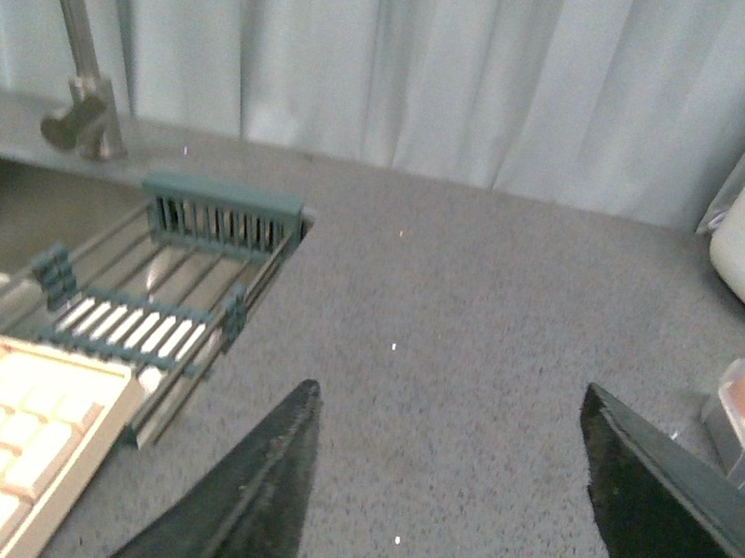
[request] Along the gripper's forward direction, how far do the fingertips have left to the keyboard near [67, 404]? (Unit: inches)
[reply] In the pointing direction, the distance still to close between the jaws and the keyboard near [67, 404] is 4.9 inches.
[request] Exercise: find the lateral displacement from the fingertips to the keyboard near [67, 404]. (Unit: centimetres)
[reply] The arm's lateral step to align the jaws with the keyboard near [67, 404] is 18.8 centimetres to the left.
